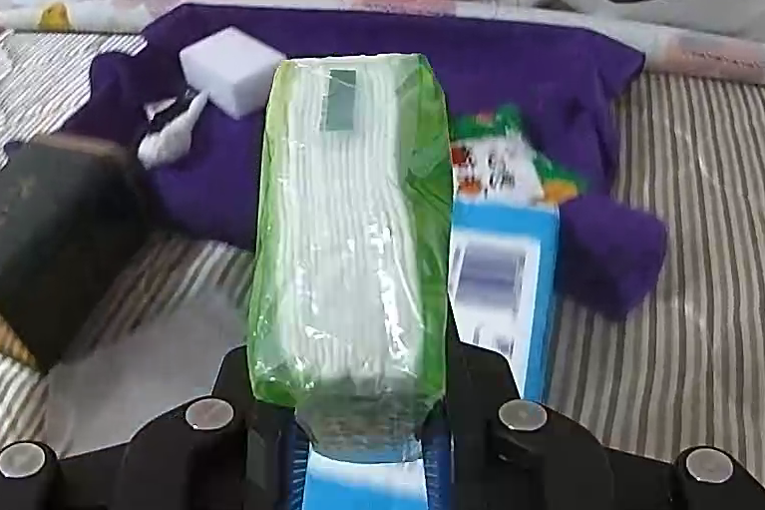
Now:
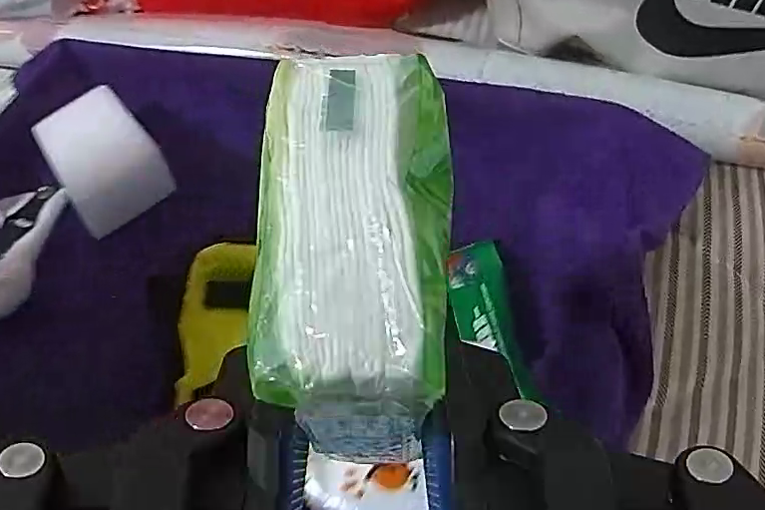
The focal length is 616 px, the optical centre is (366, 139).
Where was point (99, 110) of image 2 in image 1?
[233, 38]
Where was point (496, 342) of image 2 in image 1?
[519, 140]
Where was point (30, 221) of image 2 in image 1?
[180, 111]
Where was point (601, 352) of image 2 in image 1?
[582, 135]
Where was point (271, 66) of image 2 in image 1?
[356, 14]
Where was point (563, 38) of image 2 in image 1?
out of view
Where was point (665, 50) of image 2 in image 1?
out of view
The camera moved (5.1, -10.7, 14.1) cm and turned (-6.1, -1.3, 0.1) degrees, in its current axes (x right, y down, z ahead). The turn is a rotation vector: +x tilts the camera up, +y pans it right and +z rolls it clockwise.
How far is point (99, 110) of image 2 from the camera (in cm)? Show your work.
In image 1: (233, 38)
Lens distortion: too large to triangulate
Estimated depth ≈ 30.5 cm
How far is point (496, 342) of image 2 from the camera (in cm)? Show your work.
In image 1: (519, 140)
Lens distortion: too large to triangulate
Estimated depth ≈ 20.3 cm
